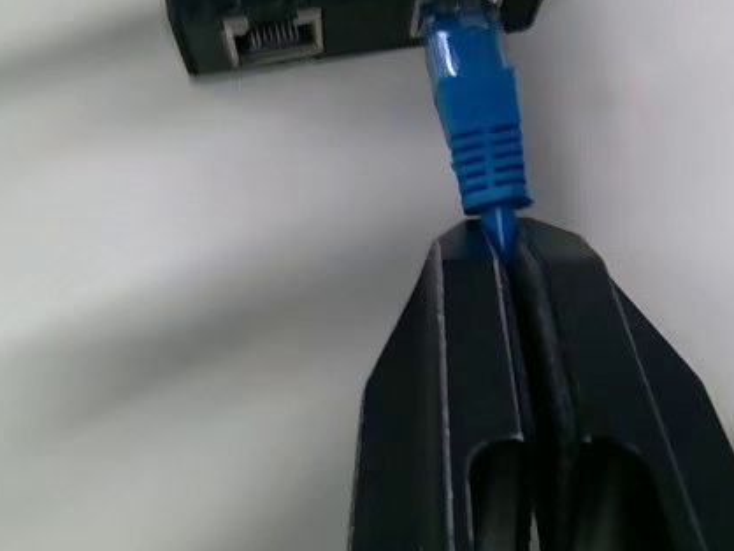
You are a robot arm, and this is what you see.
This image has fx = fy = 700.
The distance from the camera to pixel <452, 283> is 7.5 cm.
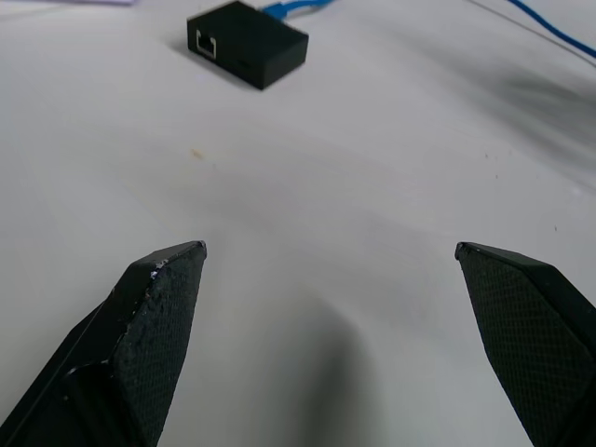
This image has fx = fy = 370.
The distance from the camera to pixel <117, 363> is 5.7 cm.
